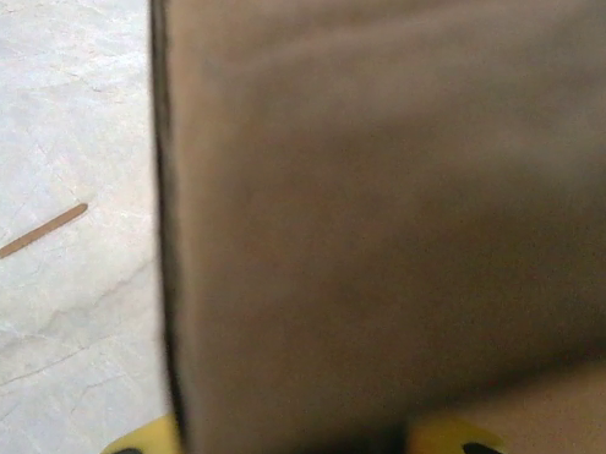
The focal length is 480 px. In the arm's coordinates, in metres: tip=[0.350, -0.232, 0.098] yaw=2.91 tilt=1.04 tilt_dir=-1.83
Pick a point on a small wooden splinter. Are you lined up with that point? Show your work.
Small wooden splinter: at (75, 212)
Where the gripper would land if lowered vertically: (289, 451)
Offset right in the picture: about -0.093 m
Offset up in the picture: about 0.092 m
Picture right, in the arm's axes = (cos(yaw), sin(yaw)) = (cos(2.91), sin(2.91)) = (-0.973, 0.230)
Picture up, in the arm's axes = (-sin(yaw), cos(yaw)) = (-0.230, -0.973)
Move = offset right * picture right + offset up * picture up = -0.093 * (-0.973, 0.230) + 0.092 * (-0.230, -0.973) = (0.069, -0.111) m
Target = tip + move = (0.350, -0.232) + (0.069, -0.111) = (0.419, -0.343) m
Length of the move = sqrt(0.069^2 + (-0.111)^2) = 0.131 m
Lined up (within 0.02 m)? 0.131 >= 0.02, so no
